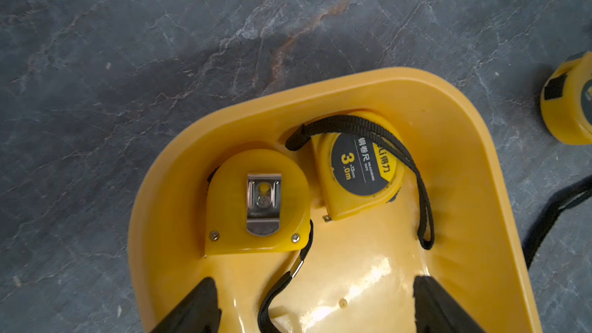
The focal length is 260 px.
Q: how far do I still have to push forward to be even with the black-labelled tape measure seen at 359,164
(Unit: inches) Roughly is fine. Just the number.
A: 3
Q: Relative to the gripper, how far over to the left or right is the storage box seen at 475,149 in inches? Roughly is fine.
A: 3 to the right
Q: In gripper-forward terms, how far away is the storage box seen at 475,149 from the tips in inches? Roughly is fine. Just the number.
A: 2
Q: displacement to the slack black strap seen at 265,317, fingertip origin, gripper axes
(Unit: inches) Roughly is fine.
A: 1 to the left, 3 down, 1 forward
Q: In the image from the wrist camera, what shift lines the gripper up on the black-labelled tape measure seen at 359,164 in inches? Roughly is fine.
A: 1 to the right, 1 up
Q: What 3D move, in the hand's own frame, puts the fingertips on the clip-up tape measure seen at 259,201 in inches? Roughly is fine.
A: 1 to the left, 0 up, 2 forward
